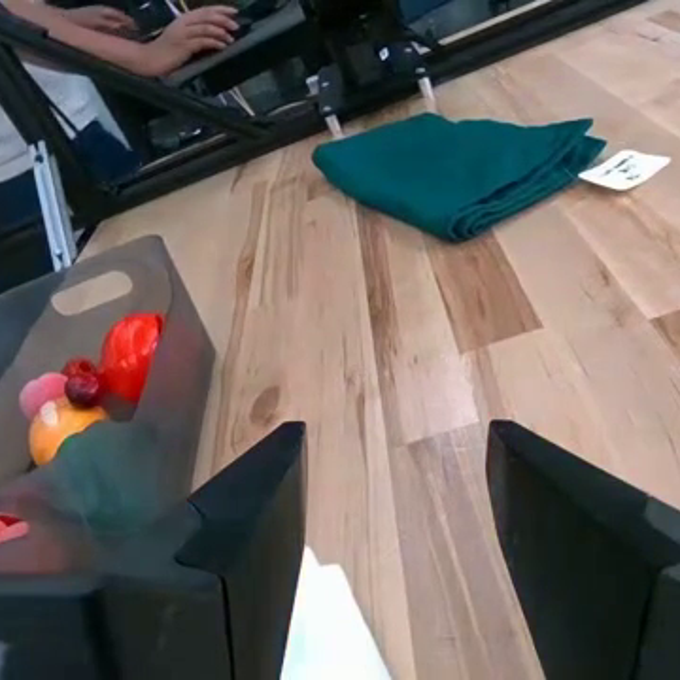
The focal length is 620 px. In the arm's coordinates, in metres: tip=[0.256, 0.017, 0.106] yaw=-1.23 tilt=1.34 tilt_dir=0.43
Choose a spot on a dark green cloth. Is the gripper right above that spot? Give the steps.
Dark green cloth: at (452, 176)
Going straight down, the gripper lands: below the picture
Offset right in the picture ≈ 0.031 m
Offset up in the picture ≈ 0.367 m
Picture right, in the arm's axes = (cos(yaw), sin(yaw)) = (cos(-1.23), sin(-1.23)) = (0.334, -0.942)
Picture up, in the arm's axes = (-sin(yaw), cos(yaw)) = (0.942, 0.334)
Move = offset right × picture right + offset up × picture up = 0.031 × (0.334, -0.942) + 0.367 × (0.942, 0.334) = (0.356, 0.093) m
Goal = tip + move = (0.256, 0.017) + (0.356, 0.093) = (0.612, 0.110) m
Length of the move = √(0.356² + 0.093²) = 0.368 m
Lined up (within 0.02 m)? 0.368 ≥ 0.02, so no
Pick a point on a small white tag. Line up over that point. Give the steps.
Small white tag: at (631, 167)
Going straight down, the gripper lands: below the picture
Offset right in the picture ≈ 0.139 m
Offset up in the picture ≈ 0.304 m
Picture right, in the arm's axes = (cos(yaw), sin(yaw)) = (cos(-1.23), sin(-1.23)) = (0.334, -0.942)
Picture up, in the arm's axes = (-sin(yaw), cos(yaw)) = (0.942, 0.334)
Move = offset right × picture right + offset up × picture up = 0.139 × (0.334, -0.942) + 0.304 × (0.942, 0.334) = (0.333, -0.029) m
Goal = tip + move = (0.256, 0.017) + (0.333, -0.029) = (0.589, -0.012) m
Length of the move = √(0.333² + (-0.029)²) = 0.334 m
Already lined up (within 0.02 m)? 0.334 ≥ 0.02, so no
